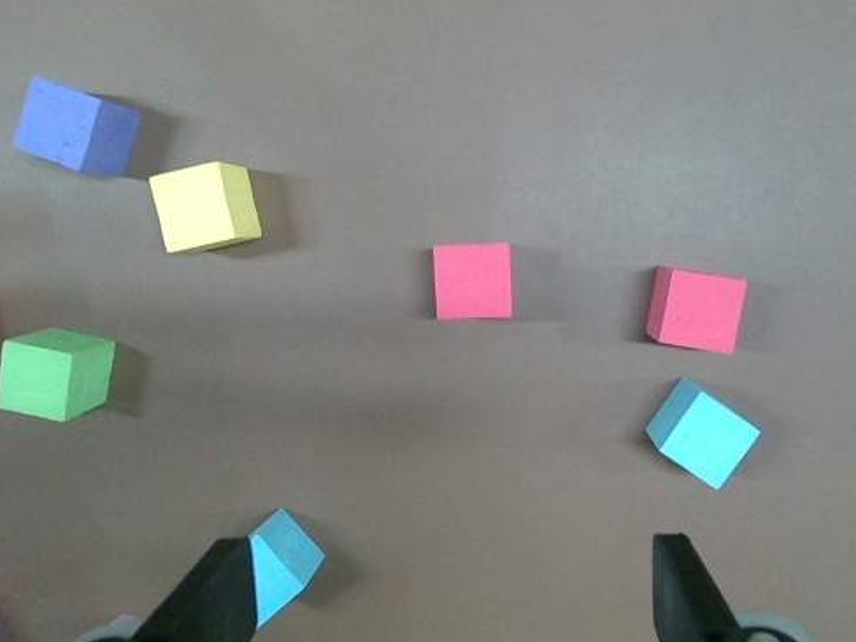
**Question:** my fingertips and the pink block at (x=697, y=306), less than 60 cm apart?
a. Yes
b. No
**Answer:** a. Yes

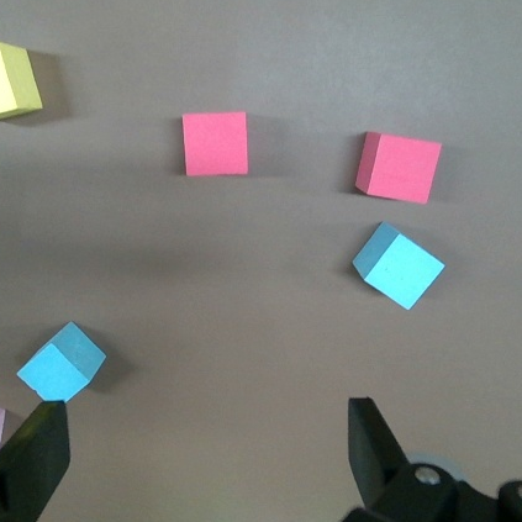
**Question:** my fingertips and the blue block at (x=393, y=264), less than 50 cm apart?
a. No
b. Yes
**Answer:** b. Yes

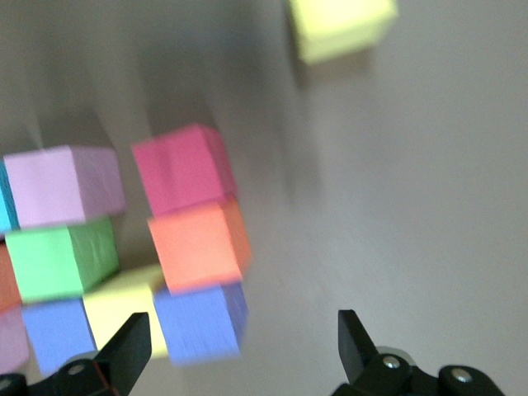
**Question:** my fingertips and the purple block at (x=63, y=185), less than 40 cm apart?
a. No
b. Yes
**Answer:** b. Yes

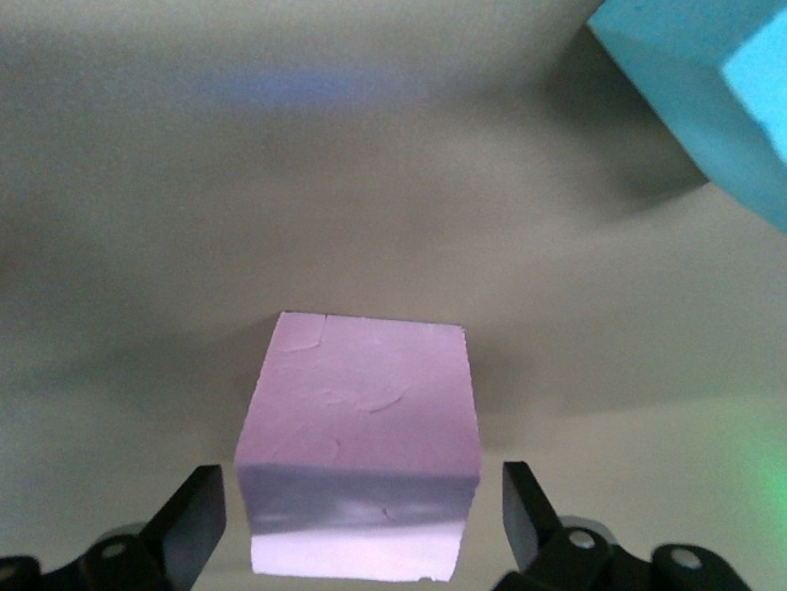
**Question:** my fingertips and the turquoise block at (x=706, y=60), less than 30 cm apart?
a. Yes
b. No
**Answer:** a. Yes

